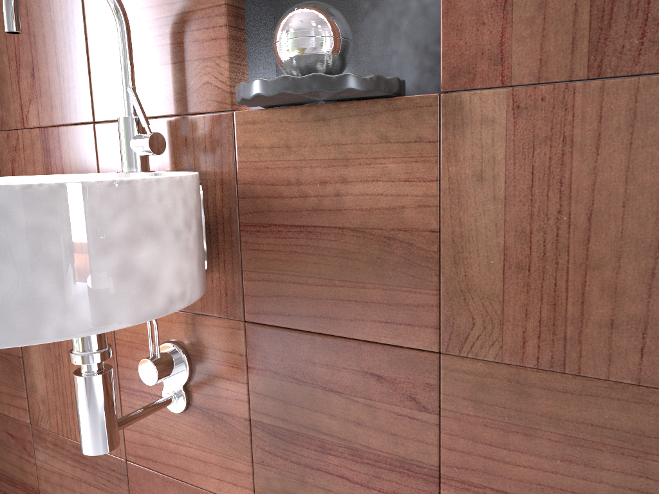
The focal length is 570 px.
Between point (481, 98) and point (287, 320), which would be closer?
point (481, 98)

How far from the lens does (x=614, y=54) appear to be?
0.57 m

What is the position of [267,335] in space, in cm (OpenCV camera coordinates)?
(-9, 13, 86)

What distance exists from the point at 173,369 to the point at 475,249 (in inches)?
21.6

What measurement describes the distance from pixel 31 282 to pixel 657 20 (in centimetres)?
67

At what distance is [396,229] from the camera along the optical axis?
28.4 inches

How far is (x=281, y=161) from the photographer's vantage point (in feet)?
2.62

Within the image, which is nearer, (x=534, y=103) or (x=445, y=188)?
(x=534, y=103)

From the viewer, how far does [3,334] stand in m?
0.58

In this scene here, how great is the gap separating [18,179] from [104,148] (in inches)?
5.8

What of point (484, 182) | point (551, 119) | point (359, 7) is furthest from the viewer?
point (359, 7)

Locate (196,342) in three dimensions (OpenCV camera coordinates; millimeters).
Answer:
(-220, 158, 943)

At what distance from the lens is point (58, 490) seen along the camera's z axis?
1.24 m

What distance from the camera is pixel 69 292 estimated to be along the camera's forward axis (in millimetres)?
598

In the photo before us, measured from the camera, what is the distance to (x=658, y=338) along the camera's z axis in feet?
1.92

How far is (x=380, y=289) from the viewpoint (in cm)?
75

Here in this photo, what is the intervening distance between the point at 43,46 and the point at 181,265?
0.61m

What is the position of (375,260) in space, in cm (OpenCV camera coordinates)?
(6, 2, 74)

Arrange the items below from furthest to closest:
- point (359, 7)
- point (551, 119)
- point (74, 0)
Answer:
point (74, 0)
point (359, 7)
point (551, 119)

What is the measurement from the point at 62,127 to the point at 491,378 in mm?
858

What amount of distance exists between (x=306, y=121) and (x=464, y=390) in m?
0.40

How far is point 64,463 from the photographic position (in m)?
1.21
